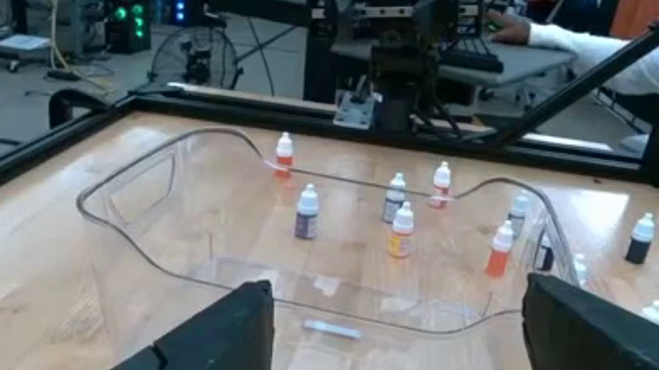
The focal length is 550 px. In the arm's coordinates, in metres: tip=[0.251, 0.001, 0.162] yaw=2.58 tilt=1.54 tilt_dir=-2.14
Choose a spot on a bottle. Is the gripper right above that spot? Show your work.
Bottle: pixel (505, 234)
Spot straight below the gripper: below the image
Error right in the image ≈ 0.150 m
Error up in the image ≈ 0.342 m
Image right, in the arm's axes = (cos(yaw), sin(yaw)) = (cos(2.58), sin(2.58)) = (-0.846, 0.533)
Image up, in the arm's axes = (-sin(yaw), cos(yaw)) = (-0.533, -0.846)
Move = error right × image right + error up × image up = 0.150 × (-0.846, 0.533) + 0.342 × (-0.533, -0.846) = (-0.309, -0.209) m
Target = tip + move = (0.251, 0.001) + (-0.309, -0.209) = (-0.058, -0.208) m
Length of the move = √((-0.309)² + (-0.209)²) = 0.373 m
Lined up (within 0.02 m)? 0.373 ≥ 0.02, so no
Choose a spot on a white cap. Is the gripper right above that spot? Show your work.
White cap: pixel (404, 216)
Spot straight below the gripper: below the image
Error right in the image ≈ 0.061 m
Error up in the image ≈ 0.362 m
Image right, in the arm's axes = (cos(yaw), sin(yaw)) = (cos(2.58), sin(2.58)) = (-0.846, 0.533)
Image up, in the arm's axes = (-sin(yaw), cos(yaw)) = (-0.533, -0.846)
Move = error right × image right + error up × image up = 0.061 × (-0.846, 0.533) + 0.362 × (-0.533, -0.846) = (-0.245, -0.274) m
Target = tip + move = (0.251, 0.001) + (-0.245, -0.274) = (0.006, -0.273) m
Length of the move = √((-0.245)² + (-0.274)²) = 0.368 m
Lined up (within 0.02 m)? 0.368 ≥ 0.02, so no
